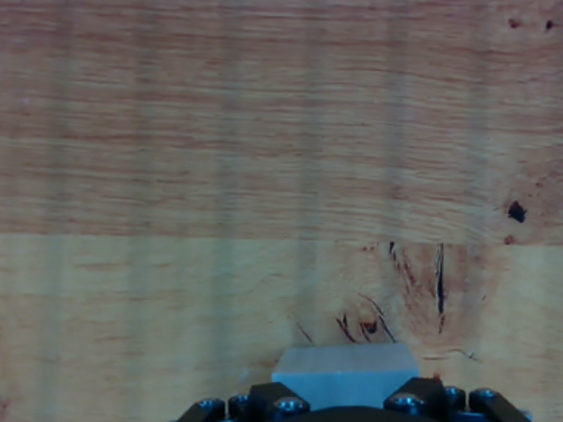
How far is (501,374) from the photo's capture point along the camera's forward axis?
0.312m

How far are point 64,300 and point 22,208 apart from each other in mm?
48

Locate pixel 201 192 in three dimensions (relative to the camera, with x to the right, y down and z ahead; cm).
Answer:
(-3.8, -0.9, 32.9)

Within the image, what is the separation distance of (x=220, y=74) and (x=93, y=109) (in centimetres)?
6.3

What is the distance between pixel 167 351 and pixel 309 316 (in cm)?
7.0

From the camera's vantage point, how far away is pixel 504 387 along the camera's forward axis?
31.2cm

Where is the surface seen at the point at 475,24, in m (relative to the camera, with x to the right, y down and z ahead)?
(0.094, -0.091, 0.319)

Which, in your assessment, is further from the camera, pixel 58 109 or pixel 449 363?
pixel 58 109

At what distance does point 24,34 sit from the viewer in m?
0.338

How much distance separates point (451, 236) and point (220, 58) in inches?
5.57

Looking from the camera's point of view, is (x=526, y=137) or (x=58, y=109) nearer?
(x=526, y=137)

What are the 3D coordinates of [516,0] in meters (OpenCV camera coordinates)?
(0.114, -0.103, 0.317)

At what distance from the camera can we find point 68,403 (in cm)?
33.0

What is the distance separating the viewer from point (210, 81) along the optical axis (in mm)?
330

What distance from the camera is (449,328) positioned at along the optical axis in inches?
12.43

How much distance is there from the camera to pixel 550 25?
12.42 inches

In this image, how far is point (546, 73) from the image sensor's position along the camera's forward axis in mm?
315

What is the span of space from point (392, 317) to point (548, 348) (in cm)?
7.7

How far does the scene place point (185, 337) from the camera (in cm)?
32.7

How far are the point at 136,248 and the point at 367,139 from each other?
123mm
